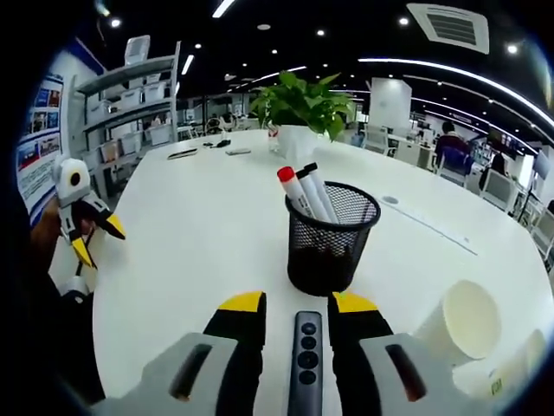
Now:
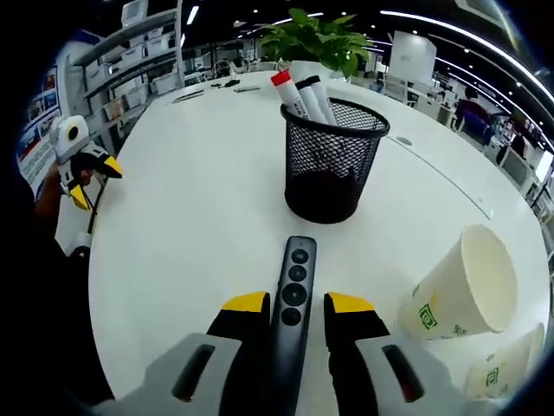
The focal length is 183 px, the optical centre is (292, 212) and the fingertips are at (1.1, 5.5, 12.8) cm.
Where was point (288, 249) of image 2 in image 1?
[298, 322]
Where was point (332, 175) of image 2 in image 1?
[331, 255]
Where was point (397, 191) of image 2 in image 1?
[389, 255]
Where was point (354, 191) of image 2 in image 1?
[350, 269]
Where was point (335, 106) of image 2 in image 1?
[330, 189]
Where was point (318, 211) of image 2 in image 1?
[319, 285]
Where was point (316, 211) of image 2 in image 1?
[316, 286]
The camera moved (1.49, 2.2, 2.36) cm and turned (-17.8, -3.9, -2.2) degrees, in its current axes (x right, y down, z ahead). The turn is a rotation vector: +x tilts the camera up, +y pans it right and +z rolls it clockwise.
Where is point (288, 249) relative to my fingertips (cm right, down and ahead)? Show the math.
Same point in image 1: (298, 322)
Lens distortion: large, but it has little effect on this depth
Corrected for the turn = (298, 322) rotated by (17.8, 3.9, 2.2) degrees = (306, 256)
Shift in x = 306 − 288 = 18 px
Pixels from centre = 306 − 292 = 14 px
Depth = (focal length × move right − pixels from centre × move ahead) / shift = (183 × 1.49 − 14 × 2.36) / 18 = (272.67 − 33.04) / 18 = 239.63 / 18 = 13.3 cm
Right of the camera = (x − centre x) × depth / focal length = (288 − 292) × 13.3 / 183 = -0.3 cm
Down from the camera = (y − centre y) × depth / focal length = (249 − 212) × 13.3 / 183 = 2.7 cm
From the fingertips = (right, down, depth) − fingertips = (-0.3, 2.7, 13.3) − (1.1, 5.5, 12.8) = (-1.4, -2.8, 0.5) cm
Between the fingers? no
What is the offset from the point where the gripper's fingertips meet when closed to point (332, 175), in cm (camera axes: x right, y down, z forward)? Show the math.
Same point in image 1: (331, 255)
Lens distortion: too large to triangulate
Depth ≈ 13.3 cm
Right of the camera = (x − centre x) × depth / focal length = (332 − 292) × 13.3 / 183 = 2.9 cm
Down from the camera = (y − centre y) × depth / focal length = (175 − 212) × 13.3 / 183 = -2.7 cm
From the fingertips = (right, down, depth) − fingertips = (2.9, -2.7, 13.3) − (1.1, 5.5, 12.8) = (1.8, -8.2, 0.5) cm
Between the fingers? no
